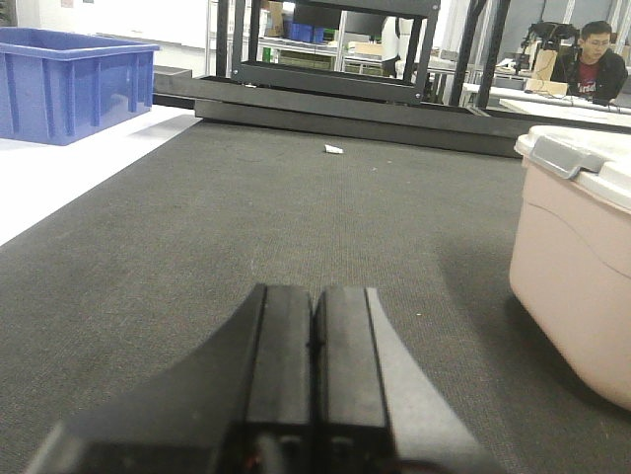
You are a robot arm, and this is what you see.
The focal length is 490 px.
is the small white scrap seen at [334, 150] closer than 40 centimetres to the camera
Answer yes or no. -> No
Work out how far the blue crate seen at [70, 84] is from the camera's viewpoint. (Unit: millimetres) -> 785
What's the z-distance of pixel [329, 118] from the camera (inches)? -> 41.2
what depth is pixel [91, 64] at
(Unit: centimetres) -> 83.2
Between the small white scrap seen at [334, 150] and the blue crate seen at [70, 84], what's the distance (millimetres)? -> 455
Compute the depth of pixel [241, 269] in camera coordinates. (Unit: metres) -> 0.445
